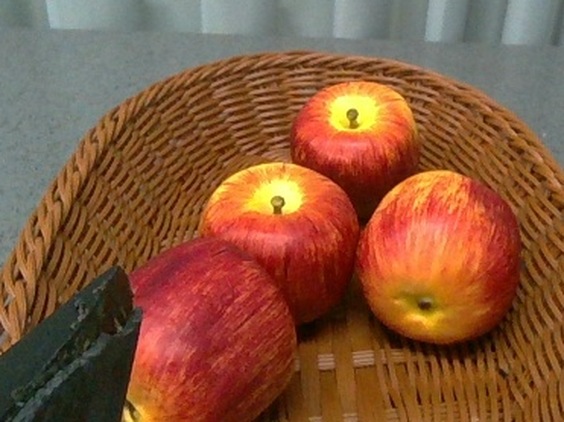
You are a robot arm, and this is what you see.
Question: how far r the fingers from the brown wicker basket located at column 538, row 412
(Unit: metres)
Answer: 0.162 metres, roughly.

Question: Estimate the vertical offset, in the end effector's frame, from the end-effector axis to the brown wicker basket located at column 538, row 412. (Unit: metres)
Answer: It's 0.128 metres down in the gripper's frame.

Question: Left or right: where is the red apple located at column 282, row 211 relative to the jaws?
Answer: From what I can see, left.

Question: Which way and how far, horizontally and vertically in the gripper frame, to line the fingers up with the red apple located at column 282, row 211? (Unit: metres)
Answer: You'd move 0.025 metres left and 0.079 metres down.

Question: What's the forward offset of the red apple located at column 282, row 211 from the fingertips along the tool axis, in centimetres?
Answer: About 12.7 centimetres along the axis.

